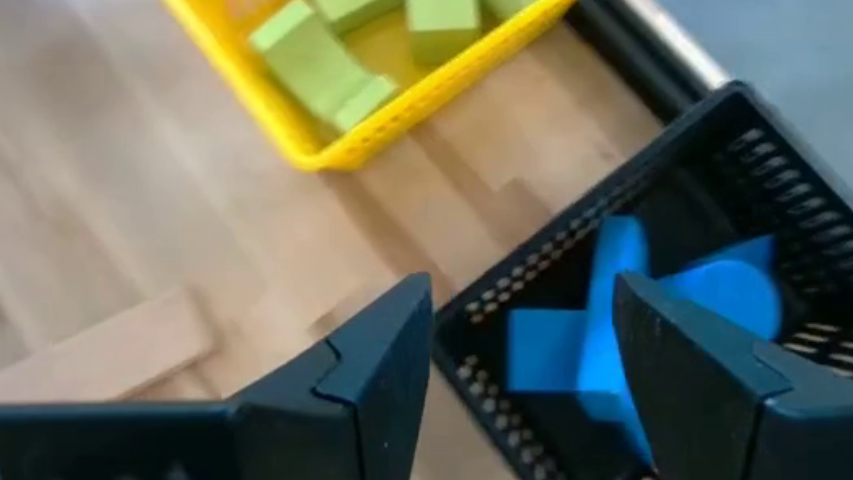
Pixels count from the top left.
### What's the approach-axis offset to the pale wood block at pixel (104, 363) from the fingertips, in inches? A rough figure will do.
3 in

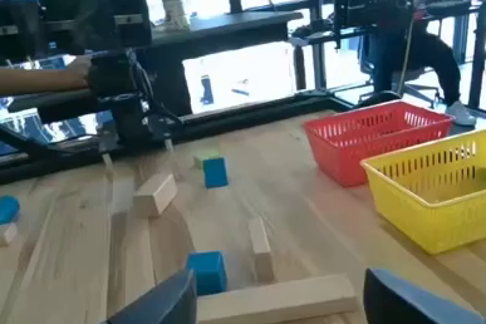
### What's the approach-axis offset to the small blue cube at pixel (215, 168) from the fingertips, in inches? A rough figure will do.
17 in

